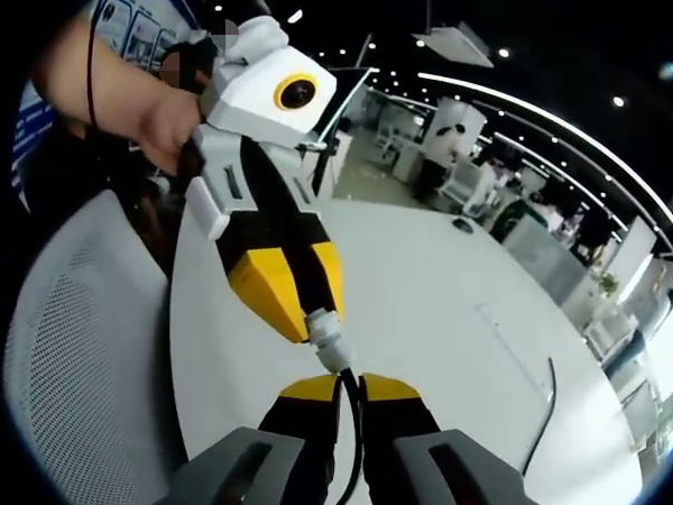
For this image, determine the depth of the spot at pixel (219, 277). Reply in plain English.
The distance from the camera to the spot at pixel (219, 277) is 33 cm.
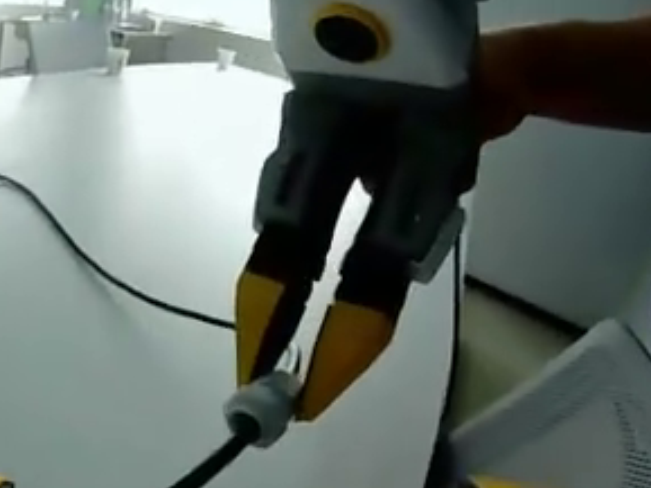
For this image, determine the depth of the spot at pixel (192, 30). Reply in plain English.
The distance from the camera to the spot at pixel (192, 30) is 258 cm.
